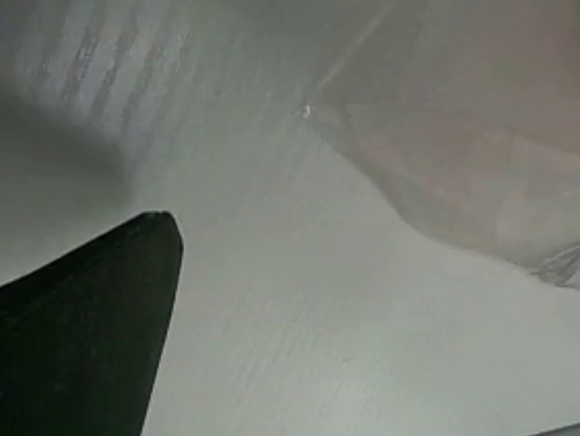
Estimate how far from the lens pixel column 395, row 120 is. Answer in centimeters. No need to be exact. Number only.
19
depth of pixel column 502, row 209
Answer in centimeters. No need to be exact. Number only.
23
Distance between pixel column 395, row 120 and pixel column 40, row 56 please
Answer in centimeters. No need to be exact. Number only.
8
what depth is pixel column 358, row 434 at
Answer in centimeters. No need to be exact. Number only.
26
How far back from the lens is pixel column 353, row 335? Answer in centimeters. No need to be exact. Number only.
23
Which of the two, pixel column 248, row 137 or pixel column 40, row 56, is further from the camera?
pixel column 248, row 137
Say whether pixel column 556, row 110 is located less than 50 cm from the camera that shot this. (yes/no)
yes
